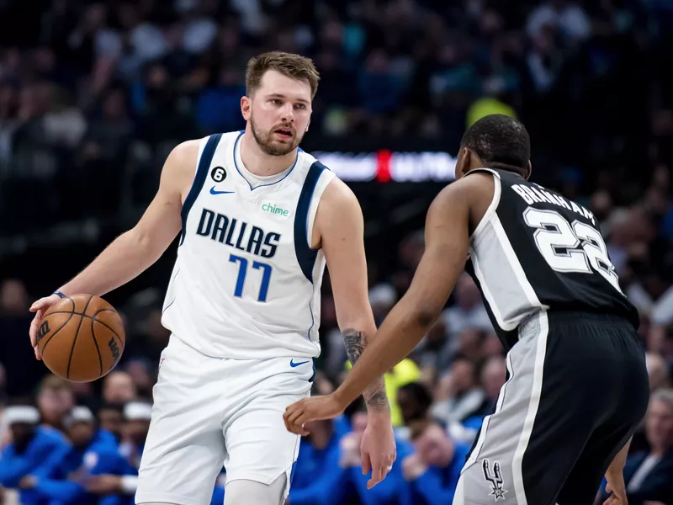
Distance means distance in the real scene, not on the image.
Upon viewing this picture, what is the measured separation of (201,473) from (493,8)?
26.5m

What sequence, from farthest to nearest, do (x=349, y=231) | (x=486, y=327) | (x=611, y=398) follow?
(x=486, y=327) > (x=349, y=231) > (x=611, y=398)

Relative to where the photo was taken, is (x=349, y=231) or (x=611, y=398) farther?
(x=349, y=231)

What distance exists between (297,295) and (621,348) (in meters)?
2.32

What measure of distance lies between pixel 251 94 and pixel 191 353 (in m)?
1.33

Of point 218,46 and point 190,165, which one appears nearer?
point 190,165

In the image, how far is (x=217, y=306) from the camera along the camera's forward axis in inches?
409

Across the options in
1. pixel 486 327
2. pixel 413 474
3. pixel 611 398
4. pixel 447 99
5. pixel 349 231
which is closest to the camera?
pixel 611 398

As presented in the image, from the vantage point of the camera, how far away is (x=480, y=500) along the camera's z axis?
8477mm

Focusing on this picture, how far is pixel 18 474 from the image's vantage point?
779 inches

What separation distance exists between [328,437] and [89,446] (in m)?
2.44

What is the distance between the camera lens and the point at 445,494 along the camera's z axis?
16.3 metres

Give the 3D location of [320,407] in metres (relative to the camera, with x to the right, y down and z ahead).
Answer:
(-0.06, 0.63, 8.93)

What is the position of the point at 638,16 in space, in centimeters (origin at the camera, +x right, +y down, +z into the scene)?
(463, -362, 3384)

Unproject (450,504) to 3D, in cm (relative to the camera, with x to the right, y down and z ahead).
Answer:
(83, 183, 1599)

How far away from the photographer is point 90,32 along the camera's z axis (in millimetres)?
33031

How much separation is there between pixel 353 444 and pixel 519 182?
28.3 ft

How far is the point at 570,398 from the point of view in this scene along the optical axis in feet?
27.4

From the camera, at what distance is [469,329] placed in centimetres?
2339

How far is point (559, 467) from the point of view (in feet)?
27.5

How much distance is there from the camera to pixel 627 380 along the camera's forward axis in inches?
336

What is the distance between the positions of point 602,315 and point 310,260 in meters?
2.14

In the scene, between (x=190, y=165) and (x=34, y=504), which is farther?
(x=34, y=504)
